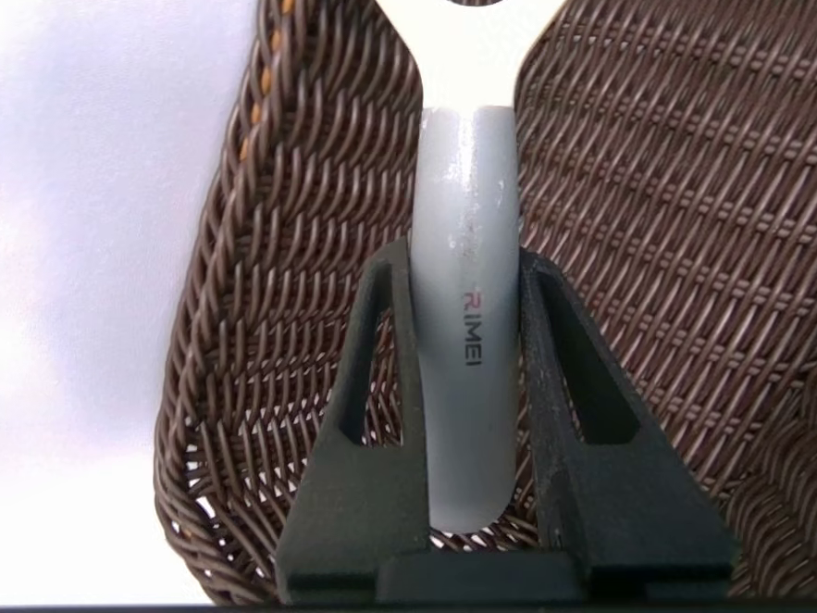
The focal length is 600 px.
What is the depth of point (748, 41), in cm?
18.3
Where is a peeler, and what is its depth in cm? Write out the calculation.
Location: (468, 196)
Endpoints: (471, 6), (471, 531)
Size in pixels = 531 − 6 = 525 px
True size ≈ 12.4 cm
Depth = focal length × true size ÷ size in pixels = 600 × 12.4 ÷ 525 = 14.2 cm
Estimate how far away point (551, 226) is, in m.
0.222
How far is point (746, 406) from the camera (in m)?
0.186
